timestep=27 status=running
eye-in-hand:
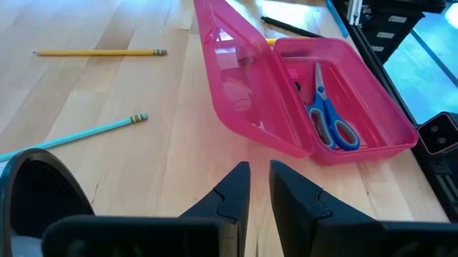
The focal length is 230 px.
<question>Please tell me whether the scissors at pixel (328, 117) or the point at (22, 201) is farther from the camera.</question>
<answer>The scissors at pixel (328, 117)</answer>
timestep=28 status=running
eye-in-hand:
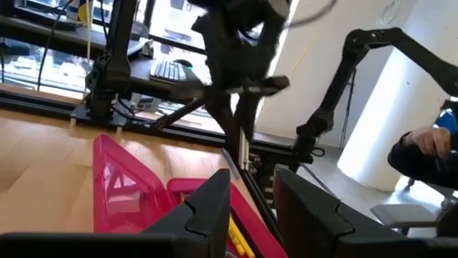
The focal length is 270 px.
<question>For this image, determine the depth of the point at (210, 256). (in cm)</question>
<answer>Around 6.4 centimetres</answer>
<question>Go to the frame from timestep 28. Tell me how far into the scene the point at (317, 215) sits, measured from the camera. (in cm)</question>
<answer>Around 6.6 centimetres</answer>
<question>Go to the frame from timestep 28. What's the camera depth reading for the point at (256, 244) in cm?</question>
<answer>Around 43.6 centimetres</answer>
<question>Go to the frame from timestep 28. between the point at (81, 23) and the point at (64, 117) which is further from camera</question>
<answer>The point at (81, 23)</answer>
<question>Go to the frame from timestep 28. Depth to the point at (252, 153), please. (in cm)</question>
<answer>Around 82.2 centimetres</answer>
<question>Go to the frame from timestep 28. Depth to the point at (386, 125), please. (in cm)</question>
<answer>Around 310.6 centimetres</answer>
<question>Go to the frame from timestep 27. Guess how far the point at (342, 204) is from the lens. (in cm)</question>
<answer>Around 6.4 centimetres</answer>
